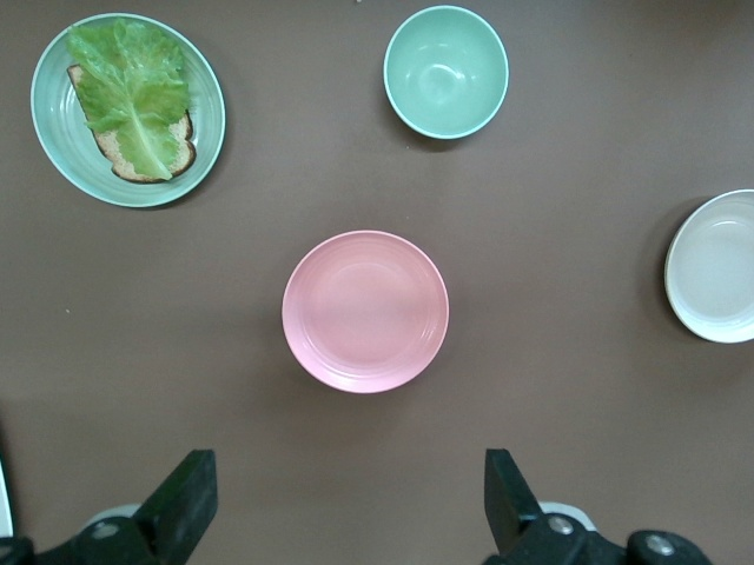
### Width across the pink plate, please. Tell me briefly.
The real-world width of the pink plate is close to 19.7 cm.

